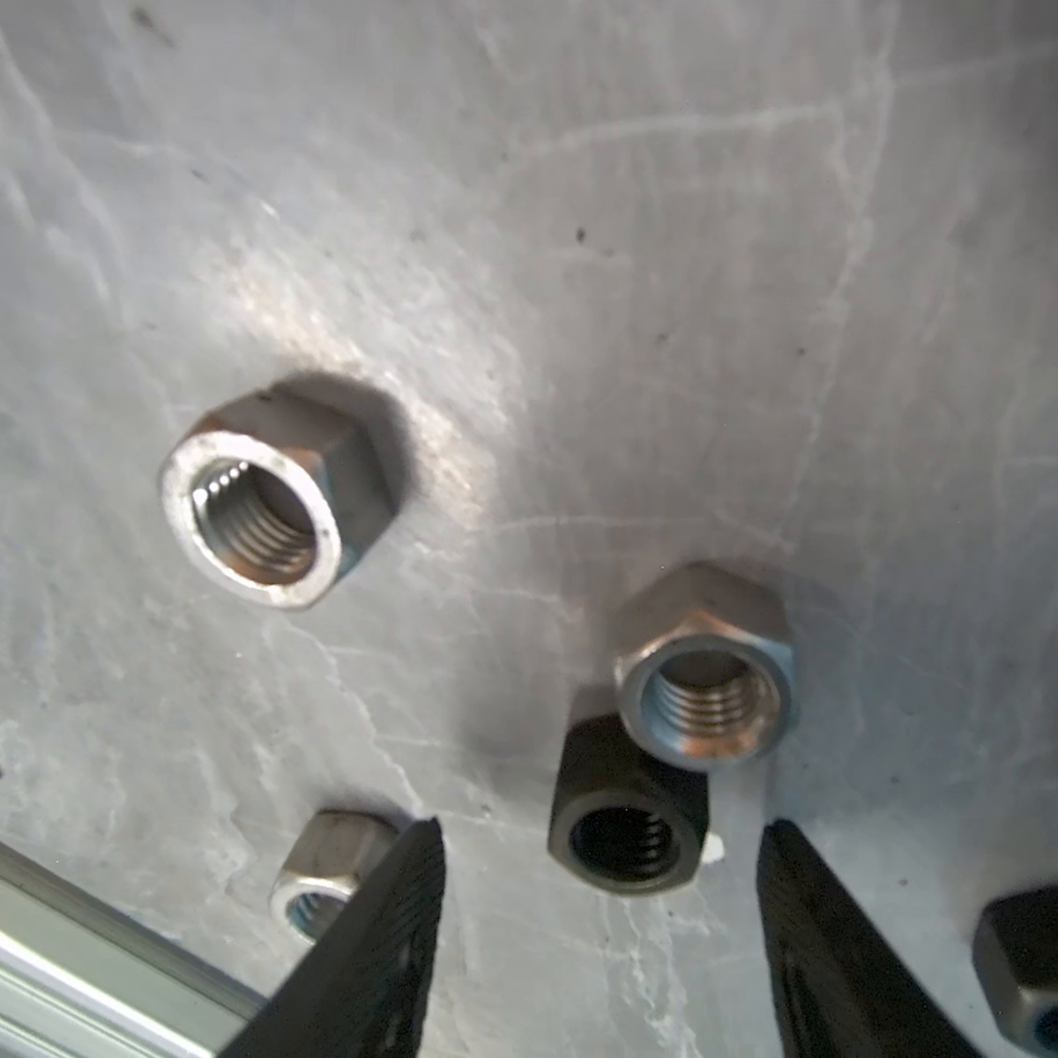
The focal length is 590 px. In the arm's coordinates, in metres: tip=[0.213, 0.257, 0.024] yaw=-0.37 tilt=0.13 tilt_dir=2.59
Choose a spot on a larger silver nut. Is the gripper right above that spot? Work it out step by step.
Larger silver nut: pixel (271, 512)
Spot straight below the gripper: (593, 851)
Gap right in the image ≈ -0.046 m
Gap up in the image ≈ 0.051 m
Image right, in the arm's axes = (cos(yaw), sin(yaw)) = (cos(-0.37), sin(-0.37)) = (0.932, -0.362)
Image up, in the arm's axes = (-sin(yaw), cos(yaw)) = (0.362, 0.932)
Move = gap right × image right + gap up × image up = -0.046 × (0.932, -0.362) + 0.051 × (0.362, 0.932) = (-0.024, 0.064) m
Target = tip + move = (0.213, 0.257) + (-0.024, 0.064) = (0.189, 0.321) m
Length of the move = √((-0.024)² + 0.064²) = 0.068 m
Lined up (within 0.02 m)? 0.068 ≥ 0.02, so no
